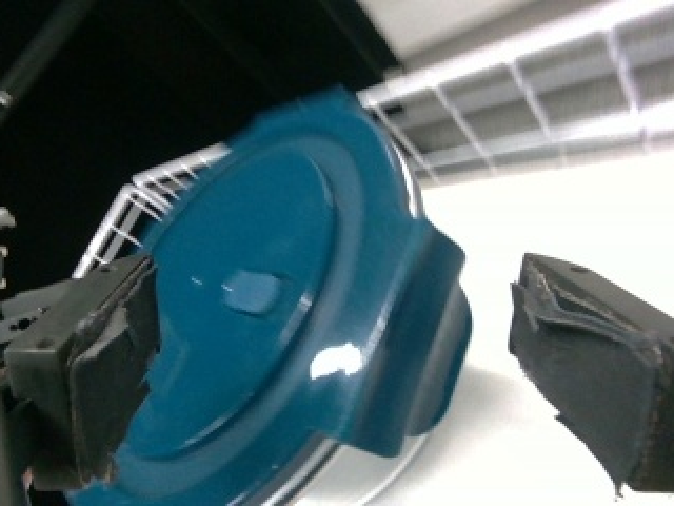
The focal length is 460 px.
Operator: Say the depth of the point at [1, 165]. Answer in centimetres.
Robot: 88.8 centimetres.
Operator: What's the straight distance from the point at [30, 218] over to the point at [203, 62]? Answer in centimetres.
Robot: 59.4 centimetres.
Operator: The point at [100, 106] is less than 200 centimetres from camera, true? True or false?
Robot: True.
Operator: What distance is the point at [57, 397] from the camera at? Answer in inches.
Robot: 2.4 inches.
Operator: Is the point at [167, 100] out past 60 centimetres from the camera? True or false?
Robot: True.
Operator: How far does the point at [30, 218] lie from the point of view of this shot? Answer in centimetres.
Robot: 94.8 centimetres.
